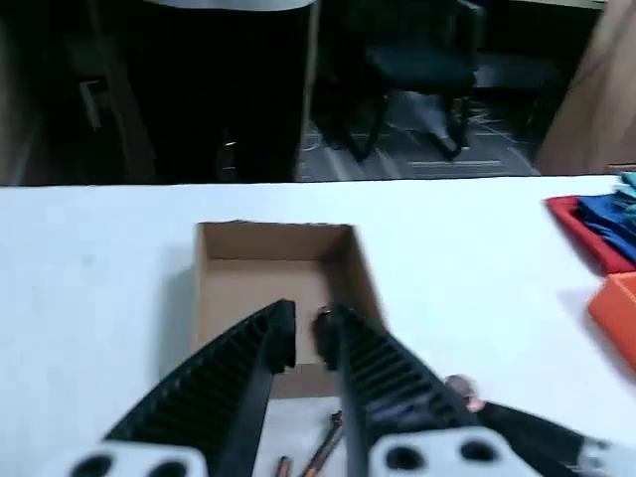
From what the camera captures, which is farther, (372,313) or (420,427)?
(372,313)

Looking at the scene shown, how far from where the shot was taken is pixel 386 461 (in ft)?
0.236

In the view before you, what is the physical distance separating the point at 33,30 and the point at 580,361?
1499 mm

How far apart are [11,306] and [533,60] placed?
7.622ft

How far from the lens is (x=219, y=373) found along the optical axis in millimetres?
98

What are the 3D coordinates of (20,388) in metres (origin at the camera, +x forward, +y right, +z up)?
(0.320, -0.213, -0.107)

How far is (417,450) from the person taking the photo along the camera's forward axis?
72mm

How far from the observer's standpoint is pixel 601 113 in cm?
169.0

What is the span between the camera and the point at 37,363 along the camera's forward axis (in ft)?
1.094

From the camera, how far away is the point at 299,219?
47.2 centimetres

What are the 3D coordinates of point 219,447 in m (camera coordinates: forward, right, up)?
(0.079, -0.018, -0.037)

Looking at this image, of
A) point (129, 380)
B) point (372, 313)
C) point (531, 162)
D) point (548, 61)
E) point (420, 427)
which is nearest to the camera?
point (420, 427)

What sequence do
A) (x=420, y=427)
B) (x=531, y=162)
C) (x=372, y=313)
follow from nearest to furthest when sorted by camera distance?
(x=420, y=427) → (x=372, y=313) → (x=531, y=162)

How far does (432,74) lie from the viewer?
1.527m

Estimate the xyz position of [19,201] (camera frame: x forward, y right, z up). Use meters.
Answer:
(0.436, -0.290, 0.035)

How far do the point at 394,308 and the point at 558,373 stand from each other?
0.148m

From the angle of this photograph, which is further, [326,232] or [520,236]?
[520,236]

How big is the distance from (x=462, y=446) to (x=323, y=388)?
0.283m

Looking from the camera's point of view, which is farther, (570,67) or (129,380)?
(570,67)

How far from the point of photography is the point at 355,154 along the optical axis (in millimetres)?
1720

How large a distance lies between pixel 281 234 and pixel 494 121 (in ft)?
6.305

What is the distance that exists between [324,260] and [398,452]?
370 millimetres

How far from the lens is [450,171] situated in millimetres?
1722
